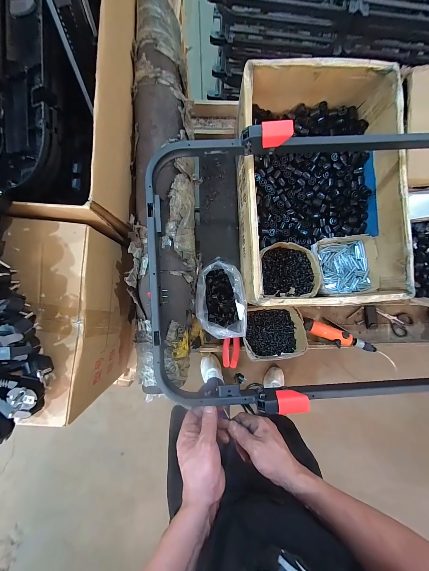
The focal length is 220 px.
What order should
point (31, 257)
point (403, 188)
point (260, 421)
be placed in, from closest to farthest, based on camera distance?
point (31, 257) → point (260, 421) → point (403, 188)

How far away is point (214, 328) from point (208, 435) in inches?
9.16

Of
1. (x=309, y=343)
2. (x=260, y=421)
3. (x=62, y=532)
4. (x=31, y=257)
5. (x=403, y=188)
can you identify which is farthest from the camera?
(x=62, y=532)

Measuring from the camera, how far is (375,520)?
32.0 cm

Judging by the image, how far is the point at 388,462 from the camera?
147.7 centimetres

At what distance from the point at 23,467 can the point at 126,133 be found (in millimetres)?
1819

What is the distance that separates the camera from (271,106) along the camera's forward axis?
0.571 m

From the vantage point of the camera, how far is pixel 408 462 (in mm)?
1415

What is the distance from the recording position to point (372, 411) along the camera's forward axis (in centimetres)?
150.4

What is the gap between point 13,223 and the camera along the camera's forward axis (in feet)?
1.213

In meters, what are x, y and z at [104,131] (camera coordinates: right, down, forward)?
(-0.188, -0.263, 0.376)

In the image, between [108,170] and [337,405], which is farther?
[337,405]

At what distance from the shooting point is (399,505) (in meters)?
1.457

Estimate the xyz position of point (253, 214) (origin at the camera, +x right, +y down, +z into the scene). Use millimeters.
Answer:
(82, -148, 457)

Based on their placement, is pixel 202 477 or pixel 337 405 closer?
pixel 202 477

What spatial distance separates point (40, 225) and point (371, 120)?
78.8 centimetres

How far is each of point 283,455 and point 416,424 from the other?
5.050 ft

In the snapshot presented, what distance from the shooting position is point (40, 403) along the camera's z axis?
1.112 feet

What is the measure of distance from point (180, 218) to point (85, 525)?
6.188 feet

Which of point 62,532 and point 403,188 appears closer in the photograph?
point 403,188

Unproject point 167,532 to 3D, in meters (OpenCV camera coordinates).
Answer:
(-0.067, 0.355, 0.317)

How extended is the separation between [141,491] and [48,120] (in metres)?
1.820

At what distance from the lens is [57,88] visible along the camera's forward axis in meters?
0.347
